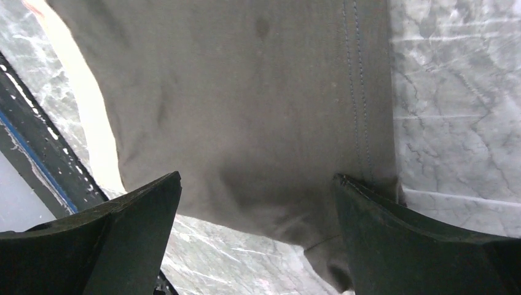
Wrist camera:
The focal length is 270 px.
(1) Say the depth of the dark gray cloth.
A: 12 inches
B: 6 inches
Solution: B
